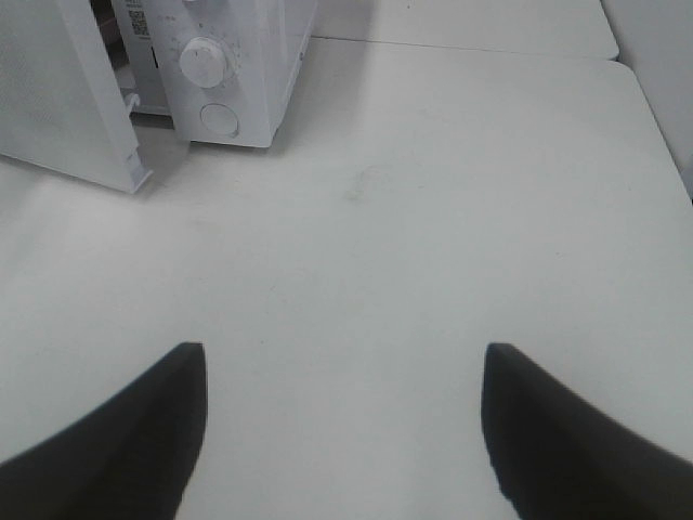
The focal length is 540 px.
Need depth of the point at column 316, row 269 from the camera.
=> Around 17.6 in
If you measured from the camera, would the point at column 66, row 15 or the point at column 337, row 243 be closer?
=> The point at column 66, row 15
Camera-to-microwave at pixel column 233, row 65 range?
=> Around 18.1 in
Need the farther of the point at column 296, row 145 and the point at column 633, row 302 from the camera.
=> The point at column 296, row 145
How far off is the point at column 49, row 291 from whoever took this picture?
=> Around 16.8 in
What's the distance from my viewpoint to the point at column 396, row 315?
=> Around 16.5 in
